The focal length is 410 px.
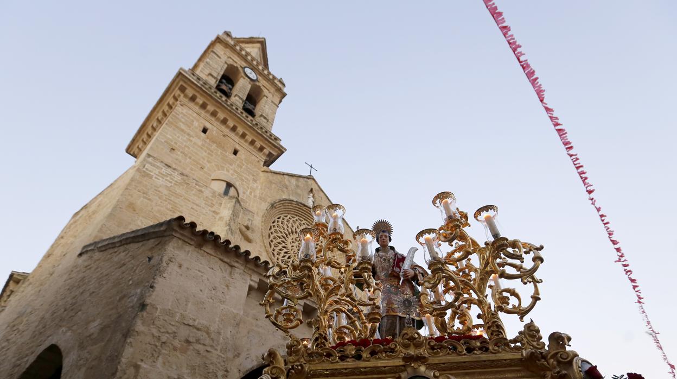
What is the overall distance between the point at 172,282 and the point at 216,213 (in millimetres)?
4965

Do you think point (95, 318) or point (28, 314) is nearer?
point (95, 318)

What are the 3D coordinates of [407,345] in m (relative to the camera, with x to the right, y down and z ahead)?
(0.63, 1.43, 3.79)

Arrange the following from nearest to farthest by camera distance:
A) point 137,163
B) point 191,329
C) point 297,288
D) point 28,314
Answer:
1. point 297,288
2. point 191,329
3. point 28,314
4. point 137,163

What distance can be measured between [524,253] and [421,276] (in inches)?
49.5

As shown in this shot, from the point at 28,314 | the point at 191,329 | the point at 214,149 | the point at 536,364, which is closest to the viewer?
the point at 536,364

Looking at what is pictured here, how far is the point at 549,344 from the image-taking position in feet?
12.0

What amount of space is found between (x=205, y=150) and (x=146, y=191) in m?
3.28

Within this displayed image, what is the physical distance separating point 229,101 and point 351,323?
465 inches

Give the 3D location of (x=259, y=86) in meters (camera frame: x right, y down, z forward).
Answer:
(-3.57, -4.64, 18.55)

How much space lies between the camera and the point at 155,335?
571cm

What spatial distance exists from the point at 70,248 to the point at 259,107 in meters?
10.3

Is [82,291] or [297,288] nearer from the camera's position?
[297,288]

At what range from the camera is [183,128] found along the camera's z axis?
508 inches

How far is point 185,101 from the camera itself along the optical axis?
44.9 feet

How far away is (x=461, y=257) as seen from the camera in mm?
4516

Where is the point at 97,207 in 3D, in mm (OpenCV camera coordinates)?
(-6148, 450, 10523)

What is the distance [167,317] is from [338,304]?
2619mm

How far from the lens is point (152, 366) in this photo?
542 centimetres

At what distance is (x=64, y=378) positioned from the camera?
18.3ft

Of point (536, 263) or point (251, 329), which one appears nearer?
point (536, 263)

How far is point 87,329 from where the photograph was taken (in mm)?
6164

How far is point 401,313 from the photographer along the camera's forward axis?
15.8 ft
